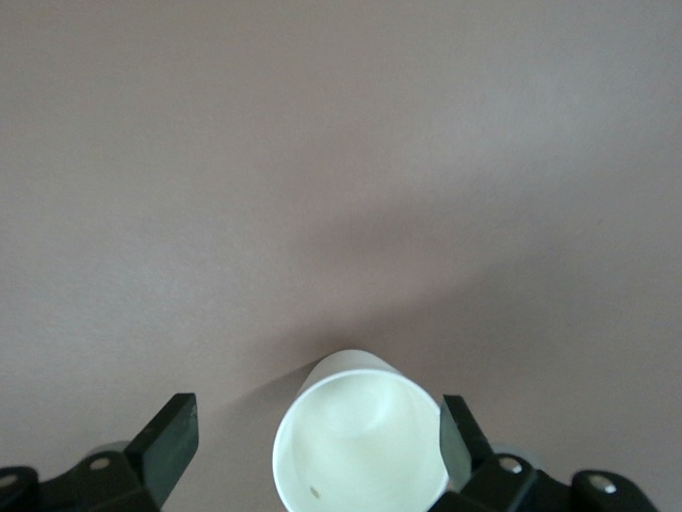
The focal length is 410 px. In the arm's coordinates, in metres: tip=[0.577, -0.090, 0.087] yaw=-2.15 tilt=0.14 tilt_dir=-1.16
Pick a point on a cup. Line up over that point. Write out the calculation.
Cup: at (356, 448)
Spot straight below the gripper: (317, 375)
Error right in the image ≈ 0.023 m
Error up in the image ≈ -0.046 m
Image right, in the arm's axes = (cos(yaw), sin(yaw)) = (cos(-2.15), sin(-2.15)) = (-0.547, -0.837)
Image up, in the arm's axes = (-sin(yaw), cos(yaw)) = (0.837, -0.547)
Move = error right · image right + error up · image up = 0.023 · (-0.547, -0.837) + (-0.046) · (0.837, -0.547) = (-0.051, 0.006) m
Goal = tip + move = (0.577, -0.090) + (-0.051, 0.006) = (0.526, -0.084) m
Length of the move = √((-0.051)² + 0.006²) = 0.051 m
Lined up already (within 0.02 m)? 0.051 ≥ 0.02, so no
